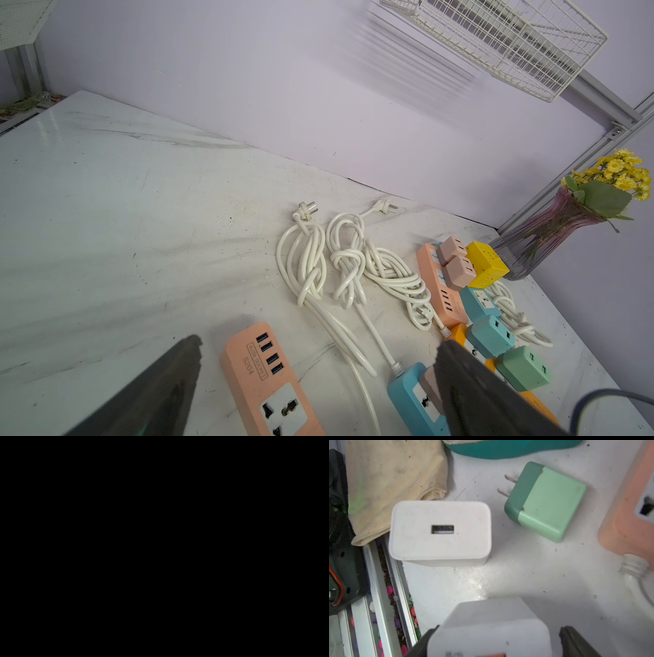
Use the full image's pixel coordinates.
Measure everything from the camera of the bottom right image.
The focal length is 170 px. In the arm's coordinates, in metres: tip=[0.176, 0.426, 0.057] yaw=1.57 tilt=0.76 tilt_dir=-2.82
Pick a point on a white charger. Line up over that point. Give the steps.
White charger: at (439, 532)
Going straight down, the gripper lands at: (499, 637)
Error right in the picture ≈ -0.027 m
Error up in the picture ≈ 0.052 m
Picture right, in the arm's axes = (cos(yaw), sin(yaw)) = (cos(1.57), sin(1.57)) = (0.001, 1.000)
Picture up, in the arm's axes = (-sin(yaw), cos(yaw)) = (-1.000, 0.001)
Move = error right × picture right + error up × picture up = -0.027 × (0.001, 1.000) + 0.052 × (-1.000, 0.001) = (-0.052, -0.027) m
New position = tip + move = (0.176, 0.426) + (-0.052, -0.027) = (0.124, 0.399) m
Length of the move = √((-0.052)² + (-0.027)²) = 0.059 m
Lined up before the move (within 0.02 m)? 0.059 ≥ 0.02, so no
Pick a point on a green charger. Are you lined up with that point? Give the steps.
Green charger: at (546, 502)
Going straight down, the gripper lands at: (499, 637)
Error right in the picture ≈ 0.029 m
Error up in the picture ≈ 0.078 m
Picture right, in the arm's axes = (cos(yaw), sin(yaw)) = (cos(1.57), sin(1.57)) = (0.001, 1.000)
Picture up, in the arm's axes = (-sin(yaw), cos(yaw)) = (-1.000, 0.001)
Move = error right × picture right + error up × picture up = 0.029 × (0.001, 1.000) + 0.078 × (-1.000, 0.001) = (-0.078, 0.029) m
New position = tip + move = (0.176, 0.426) + (-0.078, 0.029) = (0.098, 0.455) m
Length of the move = √((-0.078)² + 0.029²) = 0.083 m
Lined up (within 0.02 m)? 0.083 ≥ 0.02, so no
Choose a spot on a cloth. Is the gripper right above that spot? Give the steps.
Cloth: at (395, 456)
Going straight down, the gripper lands at: (499, 637)
Error right in the picture ≈ -0.133 m
Error up in the picture ≈ 0.160 m
Picture right, in the arm's axes = (cos(yaw), sin(yaw)) = (cos(1.57), sin(1.57)) = (0.001, 1.000)
Picture up, in the arm's axes = (-sin(yaw), cos(yaw)) = (-1.000, 0.001)
Move = error right × picture right + error up × picture up = -0.133 × (0.001, 1.000) + 0.160 × (-1.000, 0.001) = (-0.160, -0.133) m
New position = tip + move = (0.176, 0.426) + (-0.160, -0.133) = (0.016, 0.293) m
Length of the move = √((-0.160)² + (-0.133)²) = 0.208 m
Lined up (within 0.02 m)? 0.208 ≥ 0.02, so no
